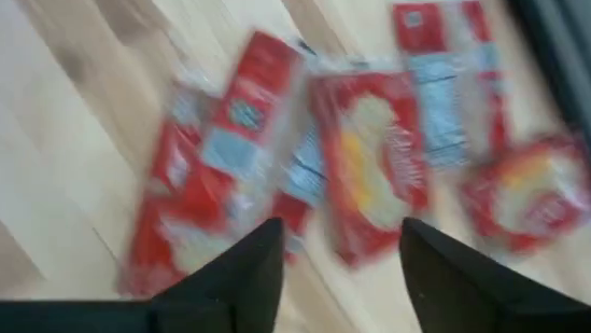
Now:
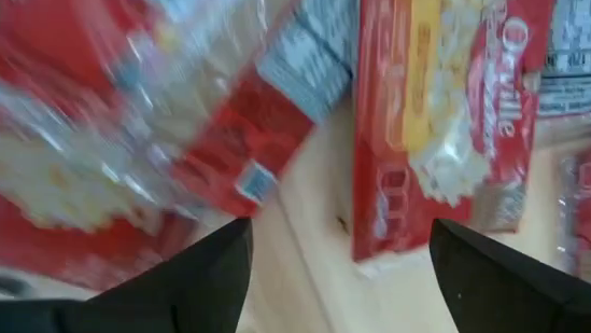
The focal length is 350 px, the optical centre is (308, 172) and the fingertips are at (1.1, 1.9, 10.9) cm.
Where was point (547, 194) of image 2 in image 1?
[452, 210]
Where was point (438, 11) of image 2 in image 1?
[360, 141]
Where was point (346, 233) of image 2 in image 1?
[341, 258]
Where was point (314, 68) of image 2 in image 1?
[308, 181]
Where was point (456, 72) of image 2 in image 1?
[377, 165]
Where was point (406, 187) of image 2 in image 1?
[364, 229]
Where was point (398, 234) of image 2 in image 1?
[366, 252]
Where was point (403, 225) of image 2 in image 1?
[368, 247]
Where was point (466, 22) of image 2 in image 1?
[375, 141]
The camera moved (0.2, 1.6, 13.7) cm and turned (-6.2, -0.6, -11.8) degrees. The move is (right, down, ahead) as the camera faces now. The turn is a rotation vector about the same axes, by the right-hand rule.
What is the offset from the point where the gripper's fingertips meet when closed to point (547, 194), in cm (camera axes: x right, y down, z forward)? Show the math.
Same point in image 1: (452, 210)
Lens distortion: small
Without the rotation = (452, 210) rotated by (6.2, 0.6, 11.8) degrees = (448, 201)
Parallax in x = 448 - 547 = -99 px
Pixels from centre = 448 - 308 = 140 px
Depth = (focal length × move right - pixels from centre × move ahead) / parallax = (350 × 0.2 - 140 × 13.7) / (-99) = (70 - 1918) / (-99) = -1848 / (-99) = 18.7 cm
Right of the camera = (x - centre x) × depth / focal length = (547 - 308) × 18.7 / 350 = 12.8 cm
Down from the camera = (y - centre y) × depth / focal length = (194 - 172) × 18.7 / 350 = 1.2 cm
From the fingertips = (right, down, depth) - fingertips = (12.8, 1.2, 18.7) - (1.1, 1.9, 10.9) = (11.7, -0.7, 7.8) cm
Is that point where the fingertips would close? no
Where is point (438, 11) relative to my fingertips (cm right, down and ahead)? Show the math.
Same point in image 1: (360, 141)
Lens distortion: small
Without the rotation = (360, 141) rotated by (6.2, 0.6, 11.8) degrees = (374, 114)
Parallax in y = 114 - 11 = 103 px
Pixels from centre = 114 - 172 = -58 px
Depth = (focal length × move down - pixels from centre × move ahead) / parallax = (350 × 1.6 - (-58) × 13.7) / 103 = (560 - (-794.6)) / 103 = 1354.6 / 103 = 13.2 cm
Right of the camera = (x - centre x) × depth / focal length = (438 - 308) × 13.2 / 350 = 4.9 cm
Down from the camera = (y - centre y) × depth / focal length = (11 - 172) × 13.2 / 350 = -6.1 cm
From the fingertips = (right, down, depth) - fingertips = (4.9, -6.1, 13.2) - (1.1, 1.9, 10.9) = (3.8, -8.0, 2.3) cm
Is that point where the fingertips would close? no
